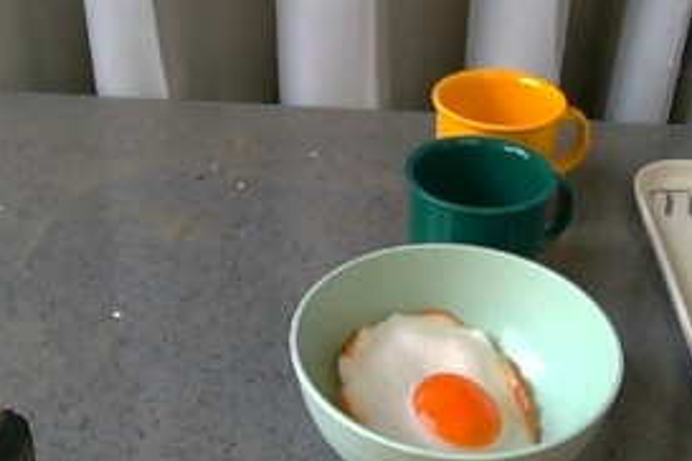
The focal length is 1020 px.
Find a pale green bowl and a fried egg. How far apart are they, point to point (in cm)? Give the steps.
Pale green bowl: pixel (541, 320), depth ≈ 44.3 cm
Fried egg: pixel (429, 383), depth ≈ 41.8 cm
Difference across the image ≈ 5.6 cm
Depth difference = 44.3 - 41.8 = 2.5 cm
Straight-line distance = √(difference across the image² + depth difference²) = √(5.6² + 2.5²) = 6.1 cm
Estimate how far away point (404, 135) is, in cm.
66.5
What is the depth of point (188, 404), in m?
0.45
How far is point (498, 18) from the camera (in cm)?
66.1
